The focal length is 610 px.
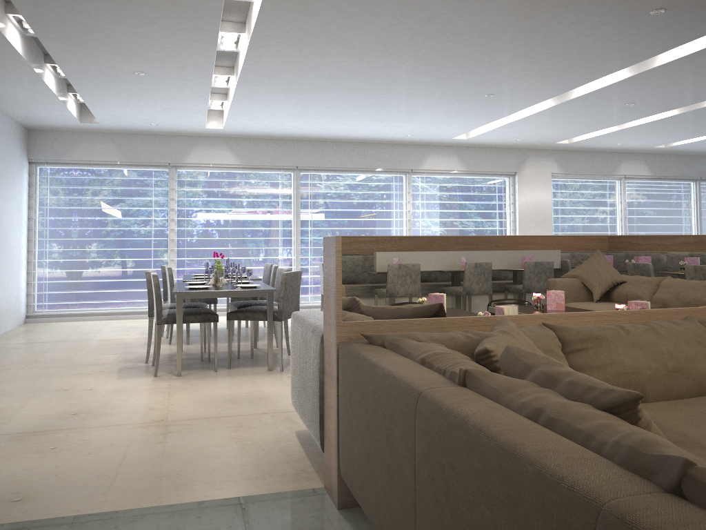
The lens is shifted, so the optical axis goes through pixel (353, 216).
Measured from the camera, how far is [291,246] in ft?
29.3

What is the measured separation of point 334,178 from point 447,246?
22.3ft

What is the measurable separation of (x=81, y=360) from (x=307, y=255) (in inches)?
164

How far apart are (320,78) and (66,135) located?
14.0 ft

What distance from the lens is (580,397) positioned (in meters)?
1.26

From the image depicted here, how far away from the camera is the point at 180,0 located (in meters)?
3.79

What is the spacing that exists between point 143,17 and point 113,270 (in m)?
5.03

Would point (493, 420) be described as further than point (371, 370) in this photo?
No

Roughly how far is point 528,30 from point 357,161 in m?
4.88

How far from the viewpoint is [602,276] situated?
2.59 metres

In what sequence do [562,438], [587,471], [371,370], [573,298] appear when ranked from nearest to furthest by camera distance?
[587,471]
[562,438]
[371,370]
[573,298]

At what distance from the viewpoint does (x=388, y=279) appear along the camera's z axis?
234cm

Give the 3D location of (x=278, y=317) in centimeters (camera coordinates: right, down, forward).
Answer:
(-58, 78, 476)

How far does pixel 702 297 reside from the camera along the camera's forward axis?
2721mm

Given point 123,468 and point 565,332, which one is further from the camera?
point 123,468

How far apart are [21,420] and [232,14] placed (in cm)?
313

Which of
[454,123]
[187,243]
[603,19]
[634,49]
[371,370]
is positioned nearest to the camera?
[371,370]

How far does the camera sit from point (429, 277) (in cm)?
238

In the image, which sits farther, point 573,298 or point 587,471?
point 573,298

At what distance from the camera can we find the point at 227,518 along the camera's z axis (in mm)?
2180

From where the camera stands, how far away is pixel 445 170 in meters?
9.48

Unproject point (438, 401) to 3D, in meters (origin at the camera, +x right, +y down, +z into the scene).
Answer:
(0.19, 0.42, 1.38)

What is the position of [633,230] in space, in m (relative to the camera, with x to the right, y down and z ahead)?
(4.82, 0.23, 10.48)
